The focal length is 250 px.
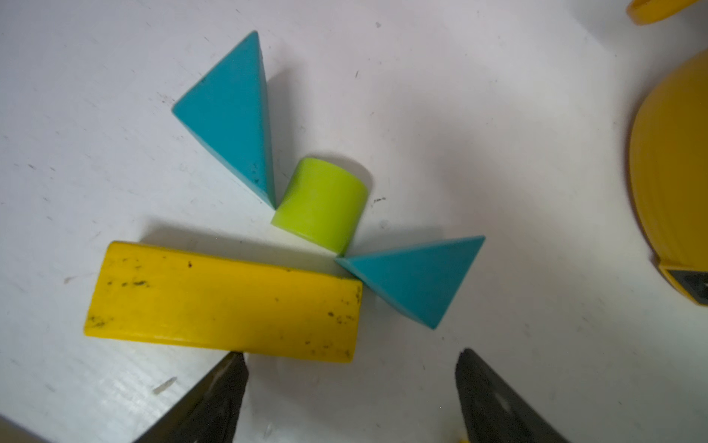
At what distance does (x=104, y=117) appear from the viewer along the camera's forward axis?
10.1 cm

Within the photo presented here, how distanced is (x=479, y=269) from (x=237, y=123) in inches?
4.94

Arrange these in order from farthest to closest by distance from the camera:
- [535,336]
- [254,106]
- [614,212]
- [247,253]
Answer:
[614,212]
[535,336]
[247,253]
[254,106]

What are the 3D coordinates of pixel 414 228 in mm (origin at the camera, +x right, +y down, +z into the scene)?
(30, 3, 125)

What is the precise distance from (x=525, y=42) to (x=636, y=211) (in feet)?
0.40

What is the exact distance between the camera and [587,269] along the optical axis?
145 millimetres

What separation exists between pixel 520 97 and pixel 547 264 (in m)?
0.09

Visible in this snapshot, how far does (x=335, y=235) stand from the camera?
4.03 inches

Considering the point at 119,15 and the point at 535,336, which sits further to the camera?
the point at 535,336

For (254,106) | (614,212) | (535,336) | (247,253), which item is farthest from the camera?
(614,212)

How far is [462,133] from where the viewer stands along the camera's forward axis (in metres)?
0.14

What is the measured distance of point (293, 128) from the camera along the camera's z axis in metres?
0.12

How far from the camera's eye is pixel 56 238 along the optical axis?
9.3 cm

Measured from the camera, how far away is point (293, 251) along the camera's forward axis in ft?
0.36

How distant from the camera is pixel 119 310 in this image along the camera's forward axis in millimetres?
83

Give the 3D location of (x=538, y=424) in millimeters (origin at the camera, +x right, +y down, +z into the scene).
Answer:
(46, 47, 63)

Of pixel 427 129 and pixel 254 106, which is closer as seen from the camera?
pixel 254 106

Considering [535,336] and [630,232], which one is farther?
[630,232]

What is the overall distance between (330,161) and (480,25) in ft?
0.41

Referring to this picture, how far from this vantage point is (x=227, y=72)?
0.09m

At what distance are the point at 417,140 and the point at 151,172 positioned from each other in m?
0.12

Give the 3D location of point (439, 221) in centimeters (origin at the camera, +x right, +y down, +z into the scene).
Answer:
(4.3, 0.0, 12.9)

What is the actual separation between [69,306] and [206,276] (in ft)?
0.17
